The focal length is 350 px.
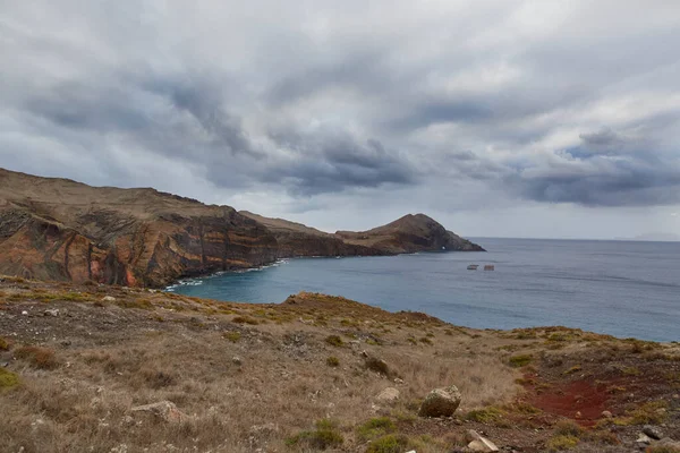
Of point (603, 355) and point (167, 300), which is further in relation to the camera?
point (167, 300)

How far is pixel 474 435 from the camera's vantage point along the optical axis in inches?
356

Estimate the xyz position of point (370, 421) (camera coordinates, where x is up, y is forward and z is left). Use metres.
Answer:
(-5.80, 10.27, -0.89)

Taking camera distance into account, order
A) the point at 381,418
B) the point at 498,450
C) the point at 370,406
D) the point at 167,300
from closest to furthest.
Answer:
the point at 498,450
the point at 381,418
the point at 370,406
the point at 167,300

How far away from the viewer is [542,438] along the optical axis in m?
9.84

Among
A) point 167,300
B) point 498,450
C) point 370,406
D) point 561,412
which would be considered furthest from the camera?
point 167,300

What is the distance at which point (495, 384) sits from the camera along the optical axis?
18.2 m

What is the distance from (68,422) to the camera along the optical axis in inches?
289

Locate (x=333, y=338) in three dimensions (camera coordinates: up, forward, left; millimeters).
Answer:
(-7438, 23078, 415)

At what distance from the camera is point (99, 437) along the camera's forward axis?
698 centimetres

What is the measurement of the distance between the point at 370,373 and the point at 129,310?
1498 cm

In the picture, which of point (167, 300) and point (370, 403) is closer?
point (370, 403)

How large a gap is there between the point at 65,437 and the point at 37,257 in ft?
283

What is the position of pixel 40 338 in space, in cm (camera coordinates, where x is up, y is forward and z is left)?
(-458, 1422, 1231)

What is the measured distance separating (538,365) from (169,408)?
24.6 metres

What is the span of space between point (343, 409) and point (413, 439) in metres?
3.92

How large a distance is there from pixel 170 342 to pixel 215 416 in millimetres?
8364

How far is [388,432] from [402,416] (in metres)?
1.71

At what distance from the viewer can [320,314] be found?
128 feet

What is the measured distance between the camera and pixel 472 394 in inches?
618

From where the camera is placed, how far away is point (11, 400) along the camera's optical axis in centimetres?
795

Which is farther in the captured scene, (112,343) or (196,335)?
(196,335)

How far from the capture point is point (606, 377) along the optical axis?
729 inches
